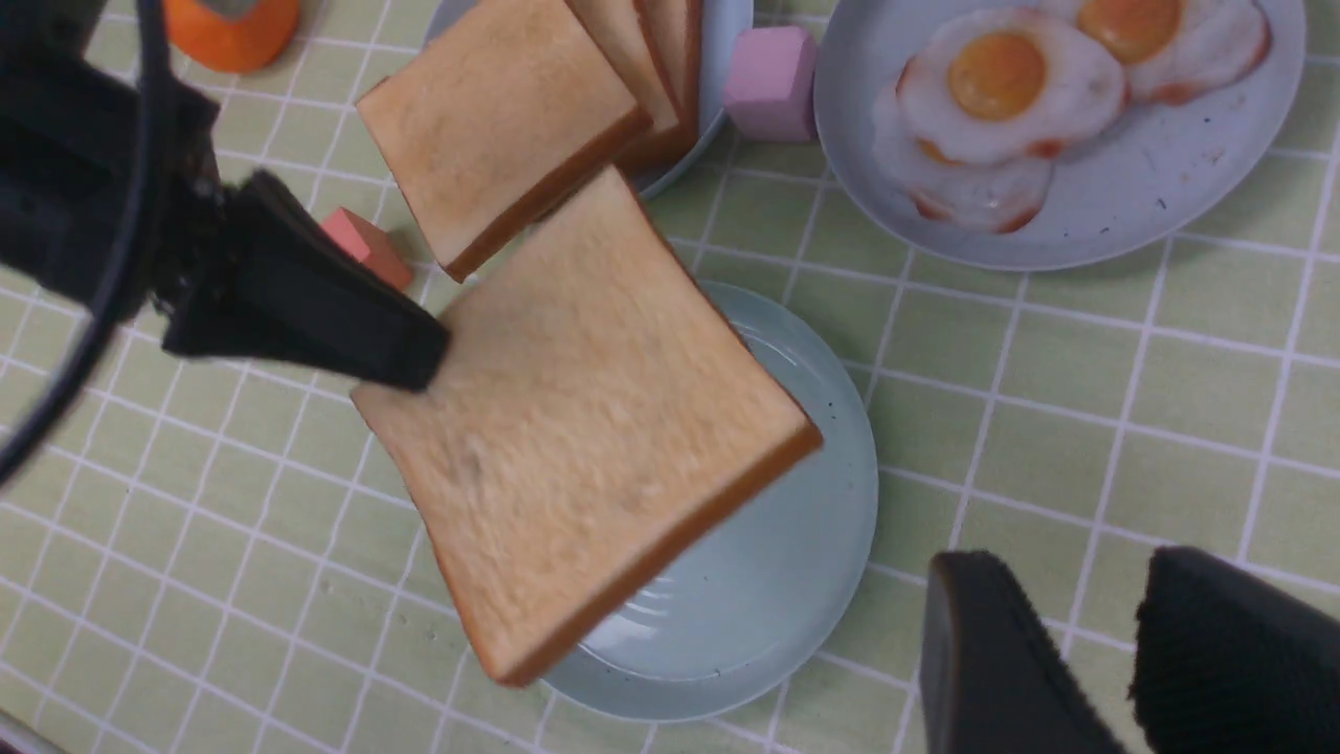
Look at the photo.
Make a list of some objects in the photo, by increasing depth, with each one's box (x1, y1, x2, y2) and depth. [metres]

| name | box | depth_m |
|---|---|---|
| gray plate | [816, 0, 1306, 270] | 0.378 |
| fried egg | [896, 7, 1129, 164] | 0.389 |
| fried egg | [872, 84, 1053, 234] | 0.392 |
| gray plate | [546, 283, 878, 722] | 0.396 |
| pink cube | [723, 26, 818, 142] | 0.411 |

